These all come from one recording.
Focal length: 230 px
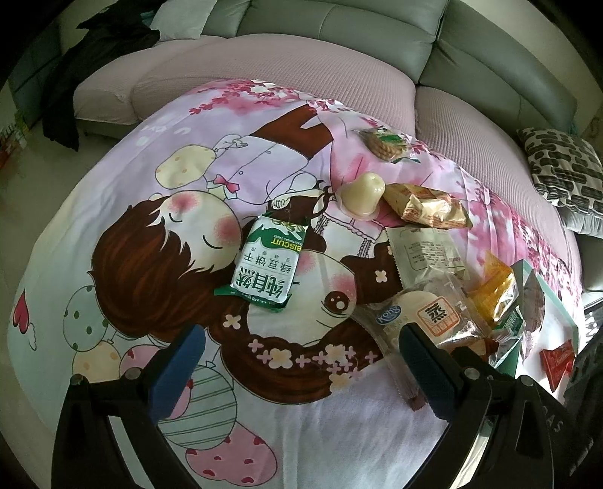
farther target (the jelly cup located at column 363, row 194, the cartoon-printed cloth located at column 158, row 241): jelly cup
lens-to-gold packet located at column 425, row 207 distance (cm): 18.9
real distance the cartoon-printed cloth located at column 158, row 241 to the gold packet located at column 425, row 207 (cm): 24.1
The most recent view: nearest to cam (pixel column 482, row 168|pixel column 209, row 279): pixel column 209, row 279
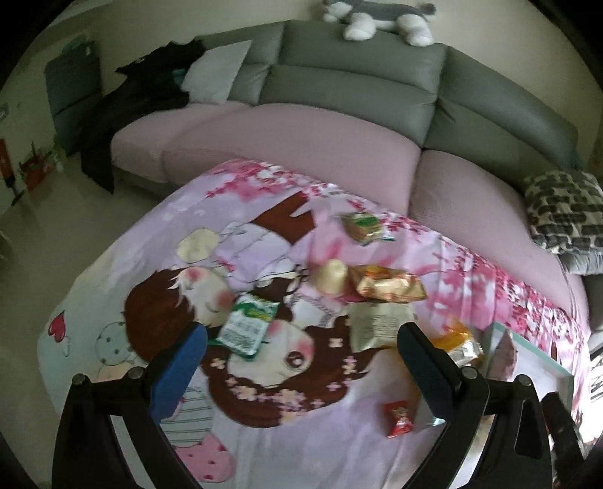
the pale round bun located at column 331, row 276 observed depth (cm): 26.0
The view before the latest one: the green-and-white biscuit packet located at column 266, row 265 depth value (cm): 16.0
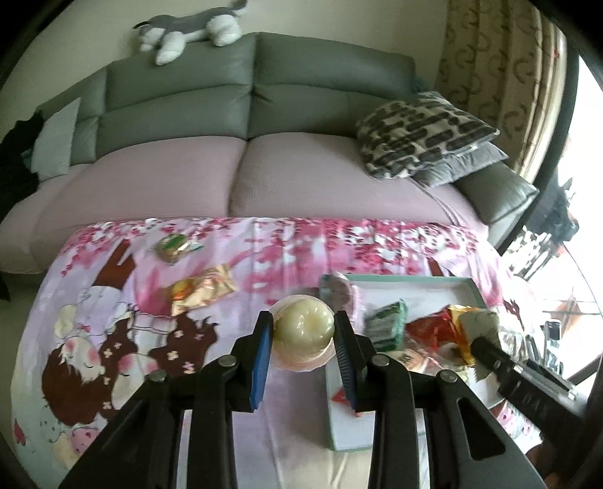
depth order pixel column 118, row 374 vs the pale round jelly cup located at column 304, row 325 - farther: pixel column 118, row 374
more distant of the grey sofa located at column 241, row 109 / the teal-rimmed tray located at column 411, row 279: grey sofa
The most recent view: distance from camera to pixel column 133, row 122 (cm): 66.9
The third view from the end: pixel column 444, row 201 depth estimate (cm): 19.3
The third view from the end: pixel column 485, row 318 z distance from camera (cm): 15.3
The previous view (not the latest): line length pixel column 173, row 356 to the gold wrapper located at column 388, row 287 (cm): 22.9
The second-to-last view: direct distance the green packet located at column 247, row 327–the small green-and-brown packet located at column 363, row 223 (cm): 21.6
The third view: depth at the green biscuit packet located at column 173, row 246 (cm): 32.8
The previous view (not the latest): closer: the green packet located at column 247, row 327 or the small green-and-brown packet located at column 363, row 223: green packet
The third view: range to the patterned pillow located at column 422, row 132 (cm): 49.5
